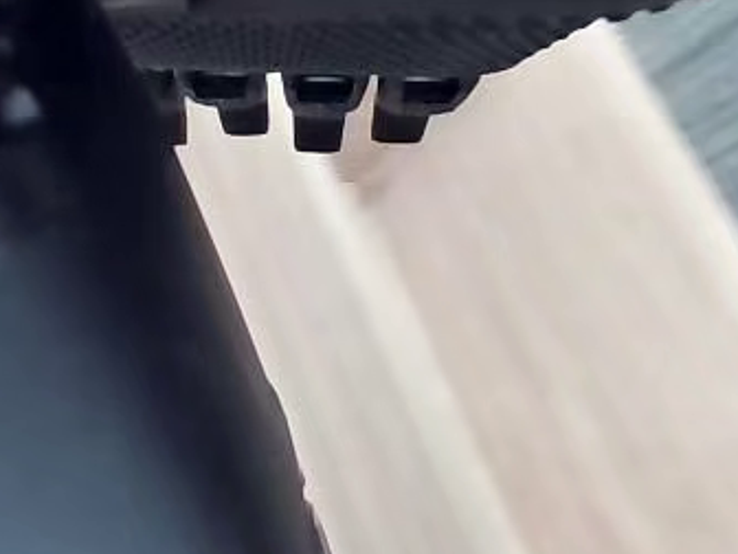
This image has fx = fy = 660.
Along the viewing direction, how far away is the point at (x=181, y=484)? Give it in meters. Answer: 0.060 m
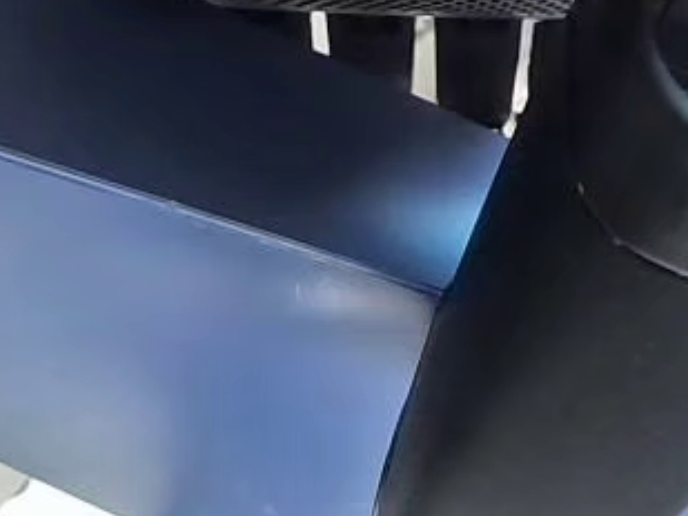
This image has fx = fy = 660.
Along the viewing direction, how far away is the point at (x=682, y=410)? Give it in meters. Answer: 0.055 m
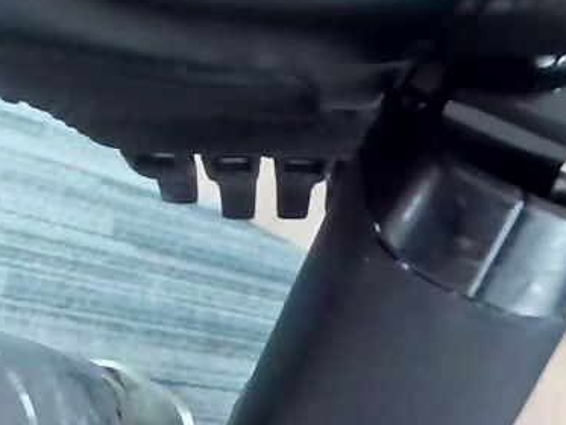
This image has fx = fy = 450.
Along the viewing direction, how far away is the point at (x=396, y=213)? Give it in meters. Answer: 0.047 m
